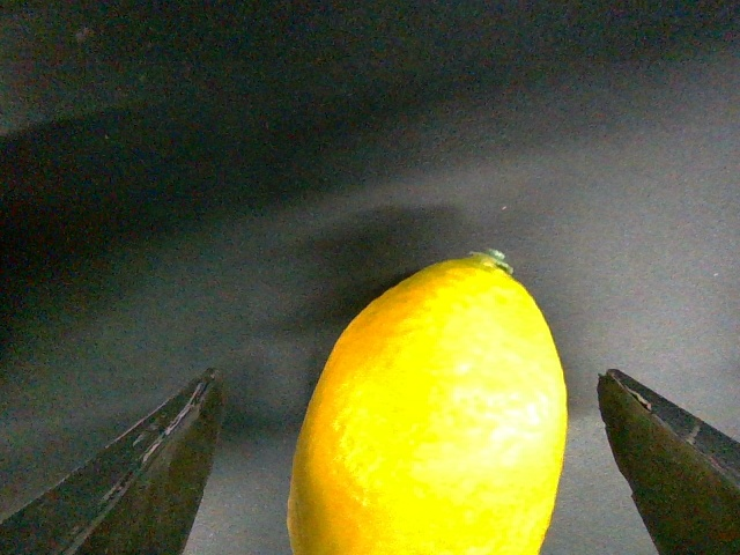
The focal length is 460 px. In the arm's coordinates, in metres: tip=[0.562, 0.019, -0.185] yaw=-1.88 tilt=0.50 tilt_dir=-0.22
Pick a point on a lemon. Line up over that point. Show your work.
Lemon: at (435, 405)
Spot straight below the gripper: (406, 386)
Error right in the picture ~ 0.004 m
Error up in the picture ~ 0.002 m
Picture right, in the arm's axes = (cos(yaw), sin(yaw)) = (cos(-1.88), sin(-1.88)) = (-0.304, -0.953)
Picture up, in the arm's axes = (-sin(yaw), cos(yaw)) = (0.953, -0.304)
Move = error right * picture right + error up * picture up = 0.004 * (-0.304, -0.953) + 0.002 * (0.953, -0.304) = (0.001, -0.004) m
New position = tip + move = (0.562, 0.019) + (0.001, -0.004) = (0.563, 0.015) m
Distance to move = sqrt(0.001**2 + (-0.004)**2) = 0.004 m
Lined up before the move (within 0.02 m)? 0.004 < 0.02, so yes
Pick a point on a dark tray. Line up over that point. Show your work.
Dark tray: at (348, 138)
Spot straight below the gripper: (406, 386)
Error right in the picture ~ -0.016 m
Error up in the picture ~ 0.060 m
Picture right, in the arm's axes = (cos(yaw), sin(yaw)) = (cos(-1.88), sin(-1.88)) = (-0.304, -0.953)
Picture up, in the arm's axes = (-sin(yaw), cos(yaw)) = (0.953, -0.304)
Move = error right * picture right + error up * picture up = -0.016 * (-0.304, -0.953) + 0.060 * (0.953, -0.304) = (0.062, -0.003) m
New position = tip + move = (0.562, 0.019) + (0.062, -0.003) = (0.624, 0.016) m
Distance to move = sqrt(0.062**2 + (-0.003)**2) = 0.062 m
Lined up before the move (within 0.02 m)? 0.062 >= 0.02, so no
